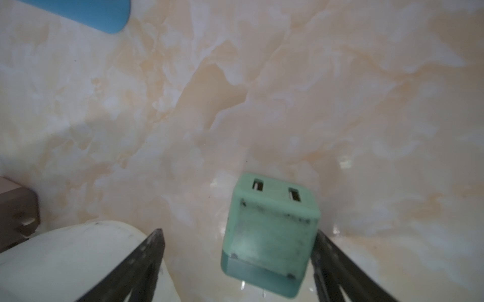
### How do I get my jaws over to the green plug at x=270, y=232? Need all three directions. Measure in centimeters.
1.4 cm to the right, 2.3 cm up, 1.0 cm back

